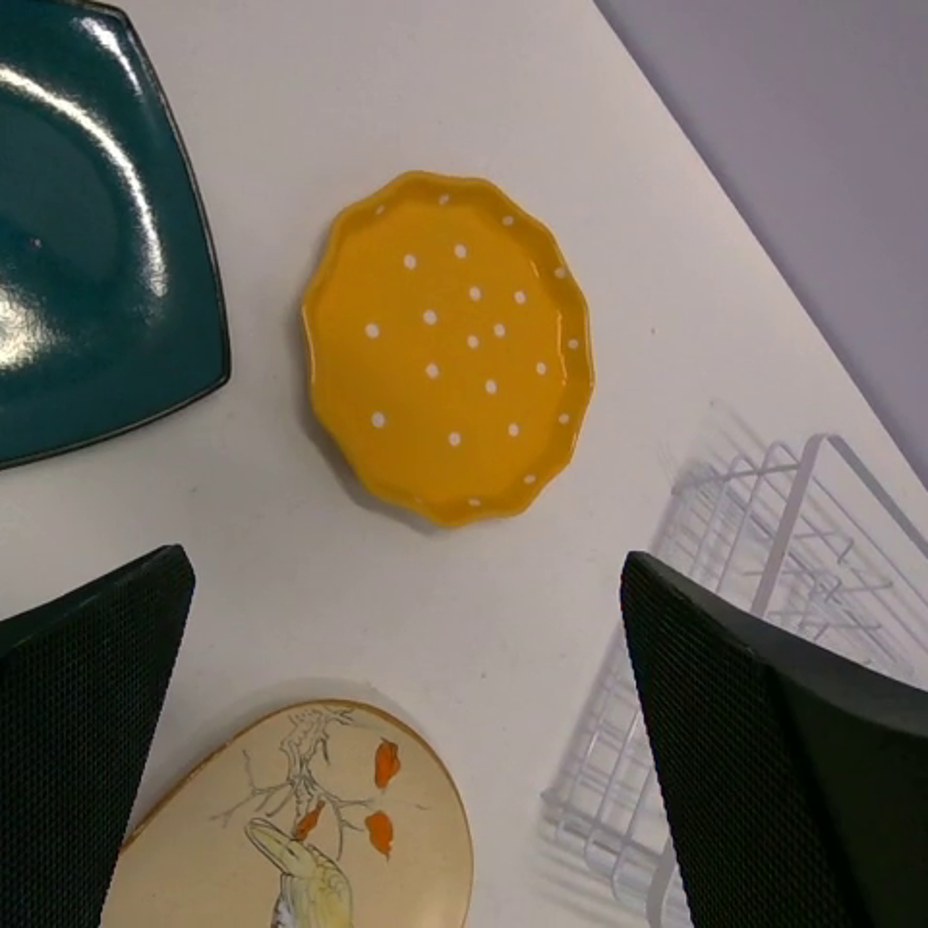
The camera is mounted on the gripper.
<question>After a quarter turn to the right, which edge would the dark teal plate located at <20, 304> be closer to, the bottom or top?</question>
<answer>top</answer>
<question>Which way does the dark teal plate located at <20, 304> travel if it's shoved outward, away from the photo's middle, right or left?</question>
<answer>left</answer>
